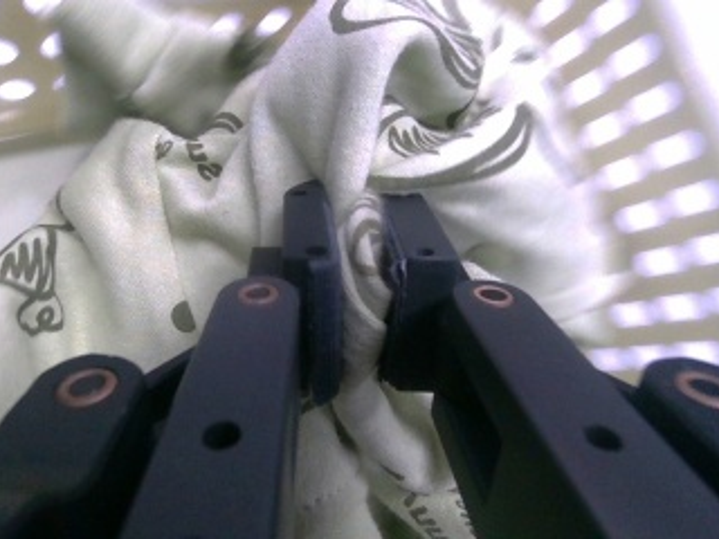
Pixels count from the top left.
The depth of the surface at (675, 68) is 14.5 cm.
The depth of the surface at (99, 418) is 5.5 cm.
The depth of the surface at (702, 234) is 15.1 cm.
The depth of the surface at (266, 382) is 6.1 cm.
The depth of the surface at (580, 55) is 16.6 cm.
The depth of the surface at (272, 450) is 5.2 cm.
